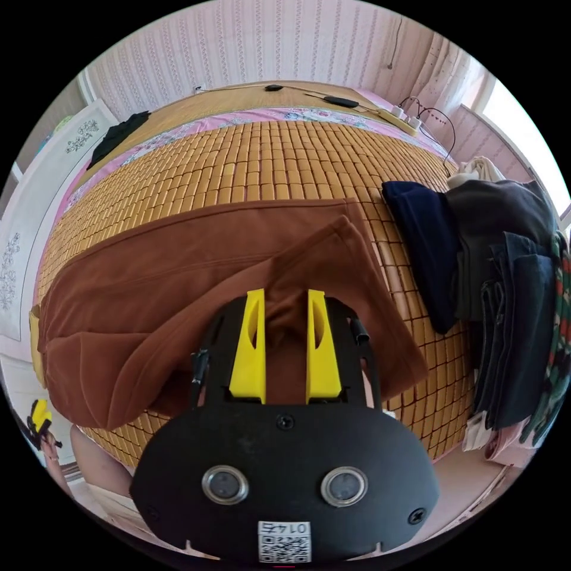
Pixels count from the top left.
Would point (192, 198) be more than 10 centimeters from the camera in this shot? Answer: yes
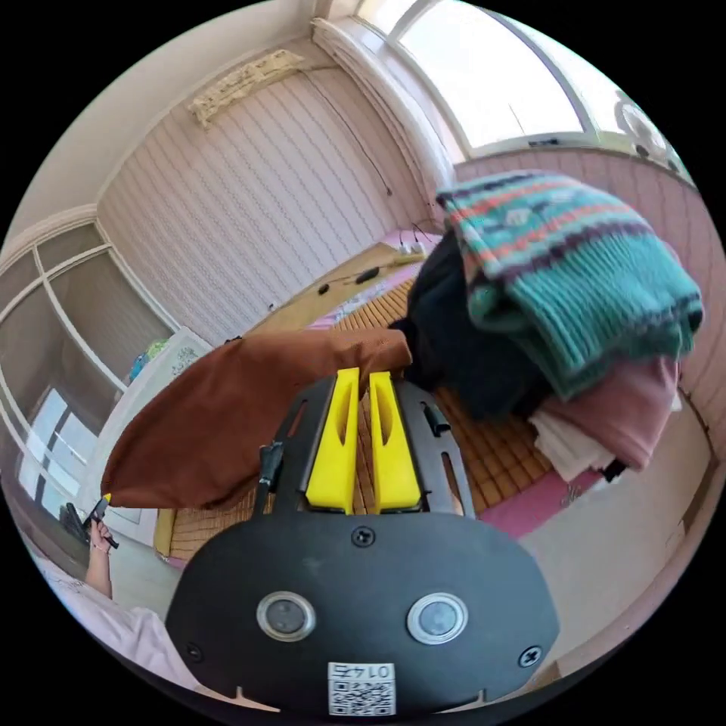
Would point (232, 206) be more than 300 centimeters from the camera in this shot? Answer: no
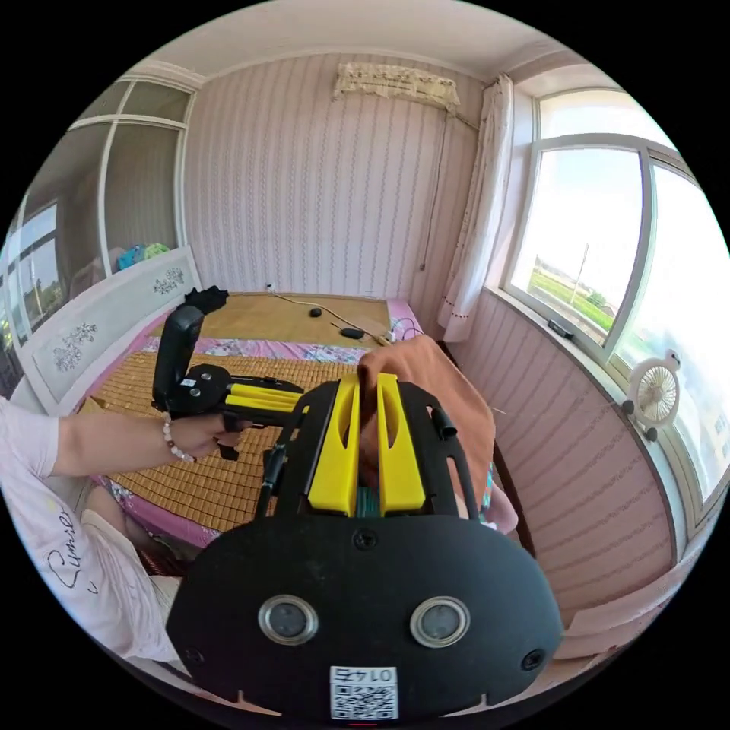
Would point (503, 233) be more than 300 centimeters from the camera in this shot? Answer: no
